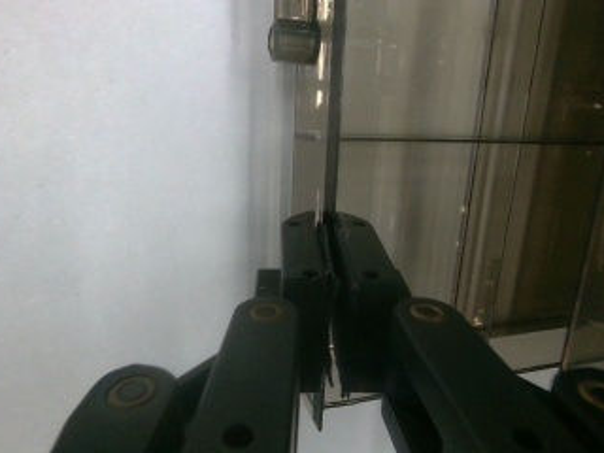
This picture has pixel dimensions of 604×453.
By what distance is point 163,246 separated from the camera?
12.0 cm

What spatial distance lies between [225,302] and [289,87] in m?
0.069

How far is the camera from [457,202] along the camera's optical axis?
0.489 feet

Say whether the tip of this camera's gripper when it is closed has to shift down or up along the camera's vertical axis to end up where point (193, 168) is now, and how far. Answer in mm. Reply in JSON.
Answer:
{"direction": "up", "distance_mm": 23}

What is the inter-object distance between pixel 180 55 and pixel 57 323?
0.084 meters

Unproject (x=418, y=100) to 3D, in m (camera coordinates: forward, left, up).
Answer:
(0.135, -0.038, 0.041)

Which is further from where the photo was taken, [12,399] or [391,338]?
[12,399]

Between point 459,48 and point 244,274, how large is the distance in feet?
0.331

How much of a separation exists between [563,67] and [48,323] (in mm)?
188

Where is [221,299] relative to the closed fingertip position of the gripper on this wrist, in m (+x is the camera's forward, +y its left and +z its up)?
(0.017, 0.029, -0.017)

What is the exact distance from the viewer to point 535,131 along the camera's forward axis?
15.1 centimetres

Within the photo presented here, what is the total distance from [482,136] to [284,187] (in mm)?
73

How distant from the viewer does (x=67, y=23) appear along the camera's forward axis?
0.099 meters

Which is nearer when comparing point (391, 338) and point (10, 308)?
point (391, 338)

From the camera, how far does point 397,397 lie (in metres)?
0.075

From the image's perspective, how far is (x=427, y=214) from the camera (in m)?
0.147

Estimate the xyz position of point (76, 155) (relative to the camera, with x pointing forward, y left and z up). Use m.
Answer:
(0.106, 0.060, 0.019)

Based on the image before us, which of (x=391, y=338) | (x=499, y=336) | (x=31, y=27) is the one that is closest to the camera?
(x=391, y=338)

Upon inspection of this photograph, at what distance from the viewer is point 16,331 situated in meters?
0.112

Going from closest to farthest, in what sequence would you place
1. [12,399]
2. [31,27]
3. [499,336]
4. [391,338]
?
[391,338] < [31,27] < [12,399] < [499,336]

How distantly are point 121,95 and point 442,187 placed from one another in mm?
107

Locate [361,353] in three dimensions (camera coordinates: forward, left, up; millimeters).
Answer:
(79, -11, -24)

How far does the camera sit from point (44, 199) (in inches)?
4.20

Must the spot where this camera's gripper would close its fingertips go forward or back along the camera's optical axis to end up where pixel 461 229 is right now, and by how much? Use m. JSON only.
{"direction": "forward", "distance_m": 0.040}

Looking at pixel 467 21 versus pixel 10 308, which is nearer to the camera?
pixel 10 308

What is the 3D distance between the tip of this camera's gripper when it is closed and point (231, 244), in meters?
0.029

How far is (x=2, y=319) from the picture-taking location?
0.362ft
